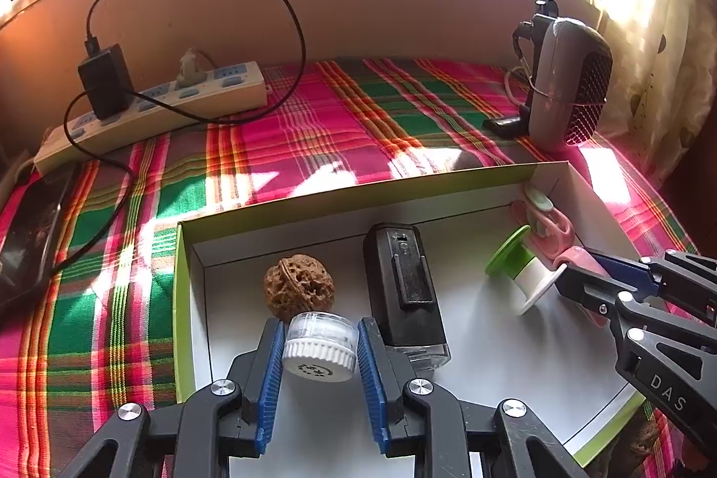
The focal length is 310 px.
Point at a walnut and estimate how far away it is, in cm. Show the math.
Location: (298, 286)
Edges: (264, 296), (330, 277)
Size in pixels = √((330 - 264)² + (296 - 277)²) = 69 px
Physical size ≈ 2.8 cm
Distance = focal length · physical size / size in pixels = 310 · 2.8 / 69 = 12.6 cm
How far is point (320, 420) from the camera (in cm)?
11.0
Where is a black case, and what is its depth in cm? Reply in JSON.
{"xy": [401, 289], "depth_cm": 12.0}
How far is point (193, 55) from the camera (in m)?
0.253
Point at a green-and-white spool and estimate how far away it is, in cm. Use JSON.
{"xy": [525, 269], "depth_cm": 12.3}
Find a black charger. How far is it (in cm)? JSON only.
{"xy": [104, 81], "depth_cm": 20.9}
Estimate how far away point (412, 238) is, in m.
0.139
